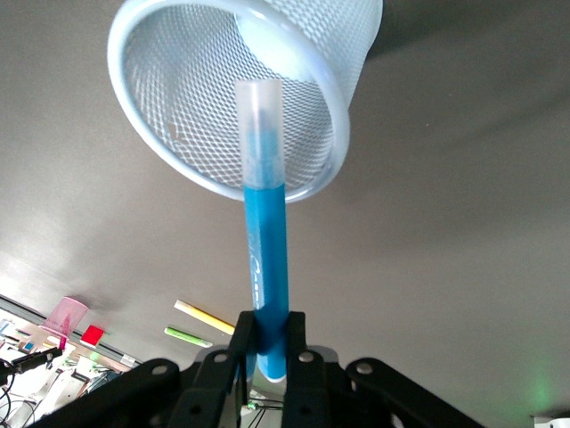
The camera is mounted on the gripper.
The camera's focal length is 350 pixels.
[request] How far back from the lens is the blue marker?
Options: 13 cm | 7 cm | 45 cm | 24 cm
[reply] 13 cm
